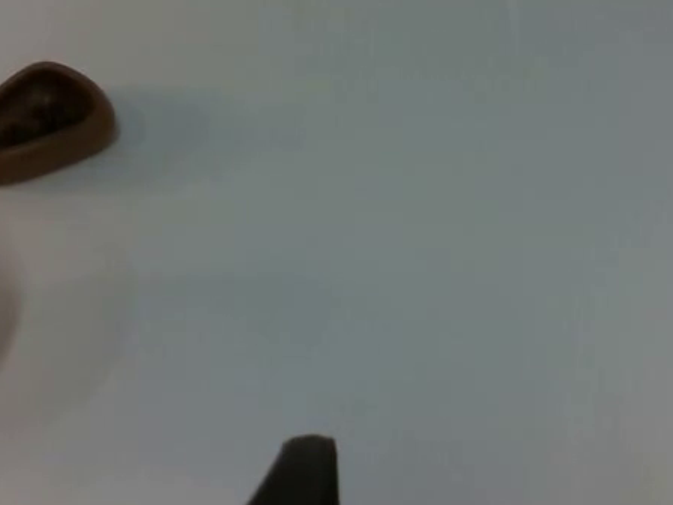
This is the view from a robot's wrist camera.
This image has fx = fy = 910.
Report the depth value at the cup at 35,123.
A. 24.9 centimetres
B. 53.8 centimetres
B
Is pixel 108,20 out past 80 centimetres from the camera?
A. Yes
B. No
B
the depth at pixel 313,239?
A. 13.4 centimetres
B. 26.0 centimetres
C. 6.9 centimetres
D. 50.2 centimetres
D
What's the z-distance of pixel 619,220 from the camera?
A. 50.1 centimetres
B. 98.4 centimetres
A
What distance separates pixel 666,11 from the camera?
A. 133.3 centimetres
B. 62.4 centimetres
B
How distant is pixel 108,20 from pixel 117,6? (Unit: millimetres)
16 millimetres
